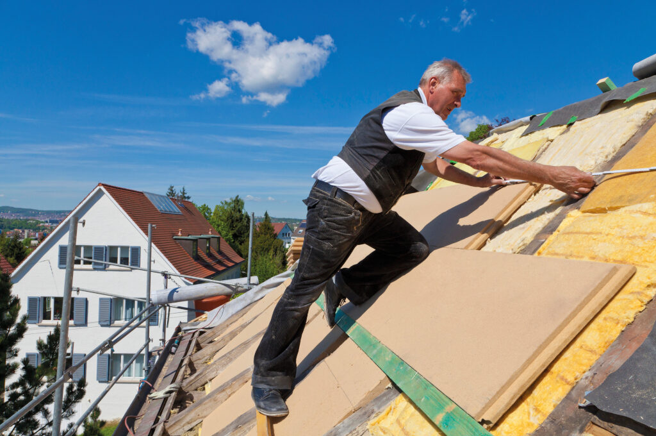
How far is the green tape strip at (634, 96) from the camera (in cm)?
256.1
